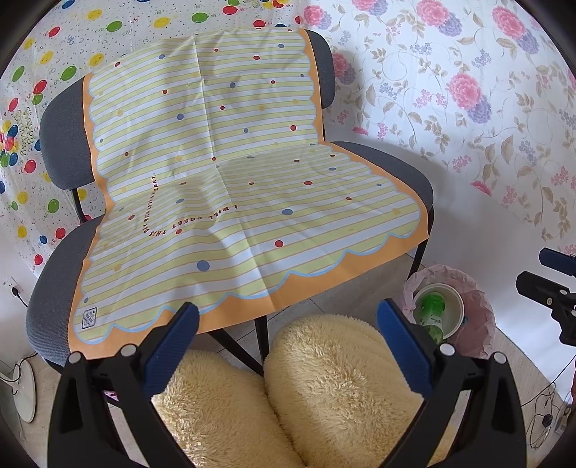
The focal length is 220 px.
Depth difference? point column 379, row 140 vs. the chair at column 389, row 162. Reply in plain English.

28.8 centimetres behind.

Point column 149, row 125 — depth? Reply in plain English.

It's about 35.2 centimetres away.

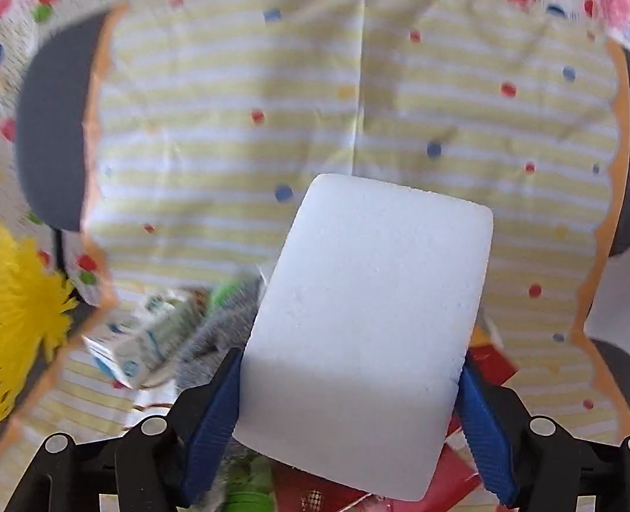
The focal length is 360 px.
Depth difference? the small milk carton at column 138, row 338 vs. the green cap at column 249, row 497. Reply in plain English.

12.3 centimetres behind.

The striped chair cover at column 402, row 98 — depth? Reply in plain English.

It's about 28.4 centimetres away.

